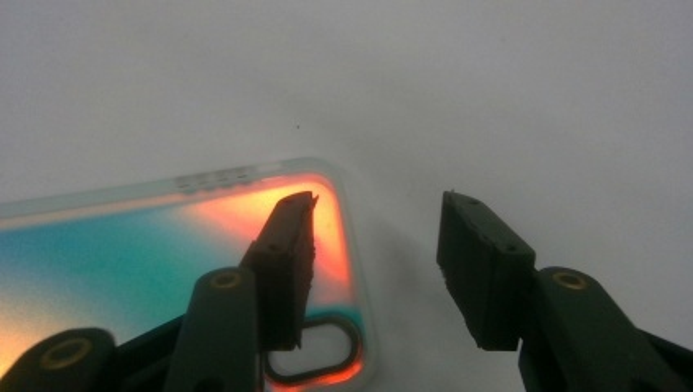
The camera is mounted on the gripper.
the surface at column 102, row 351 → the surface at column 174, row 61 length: 0.12 metres.
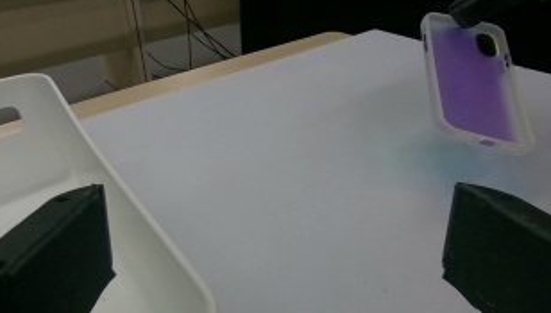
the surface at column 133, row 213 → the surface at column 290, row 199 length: 0.16 metres.
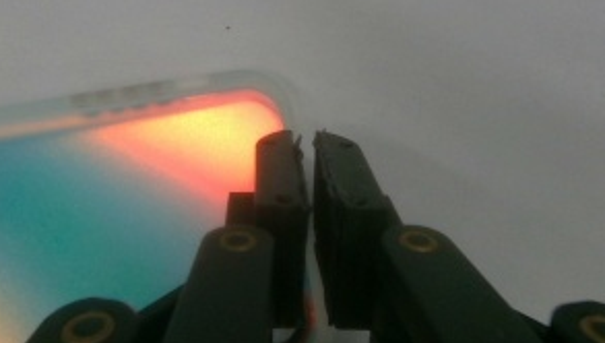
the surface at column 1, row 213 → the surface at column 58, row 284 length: 0.03 metres.
